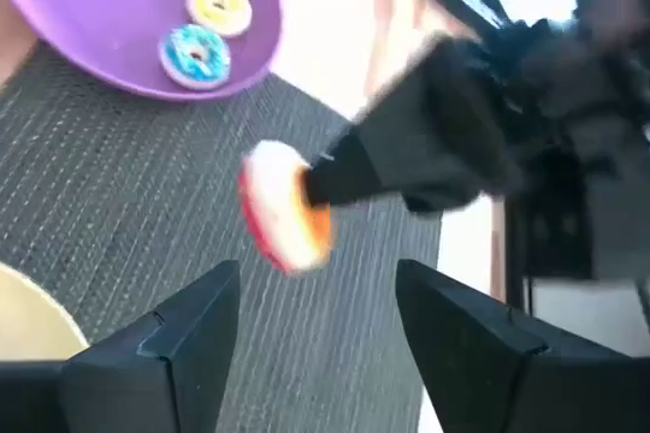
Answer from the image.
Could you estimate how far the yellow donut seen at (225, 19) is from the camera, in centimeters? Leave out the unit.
30.1
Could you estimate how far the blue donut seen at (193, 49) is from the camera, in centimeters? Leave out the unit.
27.3
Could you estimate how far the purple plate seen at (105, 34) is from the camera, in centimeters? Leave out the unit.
26.6
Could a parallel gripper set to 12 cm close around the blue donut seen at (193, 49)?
Yes.
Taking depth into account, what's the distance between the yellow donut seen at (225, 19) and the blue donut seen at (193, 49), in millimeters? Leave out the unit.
49
